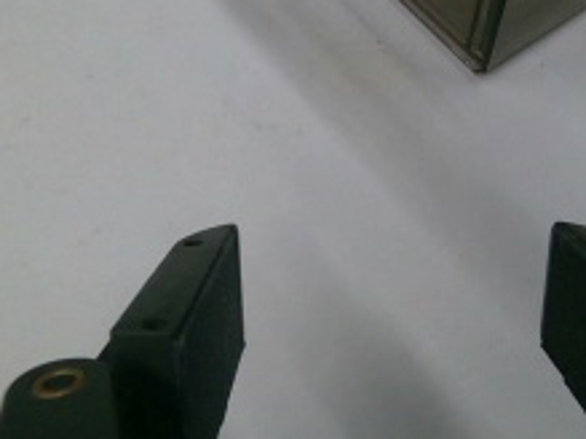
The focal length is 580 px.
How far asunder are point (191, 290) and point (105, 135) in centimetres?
11.0

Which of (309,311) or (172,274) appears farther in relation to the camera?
(309,311)

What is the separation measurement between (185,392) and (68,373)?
1.3 cm

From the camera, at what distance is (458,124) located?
0.162 metres

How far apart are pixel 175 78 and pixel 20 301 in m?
0.077

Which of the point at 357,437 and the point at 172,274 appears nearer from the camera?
the point at 172,274

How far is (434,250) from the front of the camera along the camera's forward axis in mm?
148

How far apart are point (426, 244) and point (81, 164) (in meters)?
0.100

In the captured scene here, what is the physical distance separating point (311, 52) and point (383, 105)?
0.097ft

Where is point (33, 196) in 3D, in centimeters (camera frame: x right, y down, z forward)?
(-7.2, -0.6, 17.0)

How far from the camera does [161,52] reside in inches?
7.31

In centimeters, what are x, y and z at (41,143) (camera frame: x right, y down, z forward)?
(-7.3, -2.2, 17.7)

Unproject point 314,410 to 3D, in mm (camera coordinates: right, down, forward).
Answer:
(5, 45, 136)

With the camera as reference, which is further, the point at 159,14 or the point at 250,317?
the point at 159,14

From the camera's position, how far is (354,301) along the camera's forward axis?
0.478 ft

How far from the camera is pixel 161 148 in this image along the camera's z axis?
171mm

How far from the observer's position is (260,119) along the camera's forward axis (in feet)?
0.562

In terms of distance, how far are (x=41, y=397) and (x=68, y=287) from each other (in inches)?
3.86

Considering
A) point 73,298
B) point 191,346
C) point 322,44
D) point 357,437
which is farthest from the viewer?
point 322,44

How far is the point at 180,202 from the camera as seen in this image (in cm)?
16.3

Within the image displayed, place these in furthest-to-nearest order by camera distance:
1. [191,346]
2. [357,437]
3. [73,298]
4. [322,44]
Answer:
[322,44] → [73,298] → [357,437] → [191,346]

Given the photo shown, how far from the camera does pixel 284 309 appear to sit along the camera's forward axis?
147 millimetres

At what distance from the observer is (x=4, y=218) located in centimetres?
16.9
